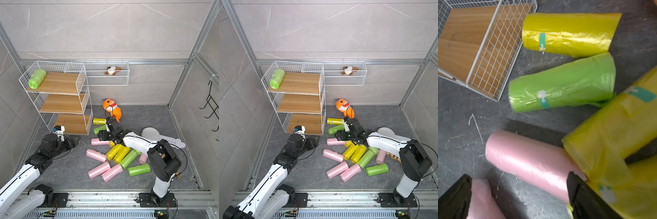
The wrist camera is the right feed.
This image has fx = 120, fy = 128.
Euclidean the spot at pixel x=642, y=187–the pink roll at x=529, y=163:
11 cm
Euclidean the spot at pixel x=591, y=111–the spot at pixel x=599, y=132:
5 cm
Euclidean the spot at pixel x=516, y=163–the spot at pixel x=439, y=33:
44 cm
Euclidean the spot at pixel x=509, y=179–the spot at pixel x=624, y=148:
16 cm
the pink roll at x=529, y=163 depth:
15 cm
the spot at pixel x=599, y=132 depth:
14 cm
